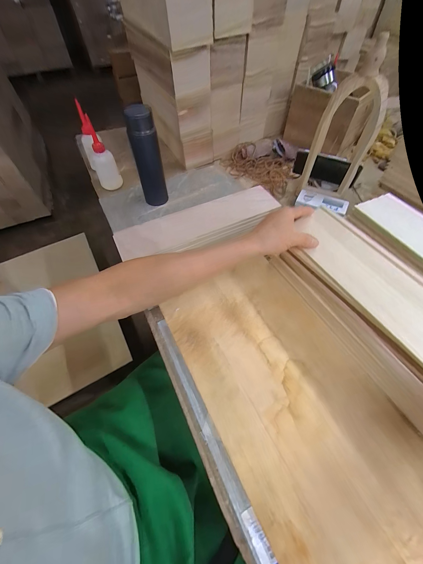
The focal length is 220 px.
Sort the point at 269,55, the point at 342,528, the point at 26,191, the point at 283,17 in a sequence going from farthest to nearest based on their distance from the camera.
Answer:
the point at 26,191 → the point at 269,55 → the point at 283,17 → the point at 342,528

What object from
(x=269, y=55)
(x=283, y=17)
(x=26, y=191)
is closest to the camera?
(x=283, y=17)

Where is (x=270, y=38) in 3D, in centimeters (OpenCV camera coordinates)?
(15.5, -63.8, 57.8)

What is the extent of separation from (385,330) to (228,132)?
68.5 centimetres

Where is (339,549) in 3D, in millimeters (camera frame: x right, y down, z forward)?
(147, 307, 252)

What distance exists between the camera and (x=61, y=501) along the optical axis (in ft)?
0.688

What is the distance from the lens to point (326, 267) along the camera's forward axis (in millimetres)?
372

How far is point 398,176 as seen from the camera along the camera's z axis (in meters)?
0.552

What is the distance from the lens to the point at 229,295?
1.451 ft

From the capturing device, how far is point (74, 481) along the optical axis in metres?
0.235

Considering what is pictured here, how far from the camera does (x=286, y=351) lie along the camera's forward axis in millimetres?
380

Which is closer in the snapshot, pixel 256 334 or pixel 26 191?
pixel 256 334

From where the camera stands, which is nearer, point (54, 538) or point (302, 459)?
point (54, 538)

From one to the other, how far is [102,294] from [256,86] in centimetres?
75.8

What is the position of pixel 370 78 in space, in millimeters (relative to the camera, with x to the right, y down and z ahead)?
(307, -393, 425)

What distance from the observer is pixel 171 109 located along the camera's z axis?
673 mm

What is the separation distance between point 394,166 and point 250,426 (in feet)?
2.272

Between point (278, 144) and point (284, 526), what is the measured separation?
34.86 inches

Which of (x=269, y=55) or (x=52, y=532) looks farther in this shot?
(x=269, y=55)

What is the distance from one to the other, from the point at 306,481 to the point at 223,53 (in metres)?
0.856

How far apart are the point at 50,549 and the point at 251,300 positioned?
15.07 inches

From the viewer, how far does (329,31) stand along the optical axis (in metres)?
0.650

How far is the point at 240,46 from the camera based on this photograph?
545 millimetres
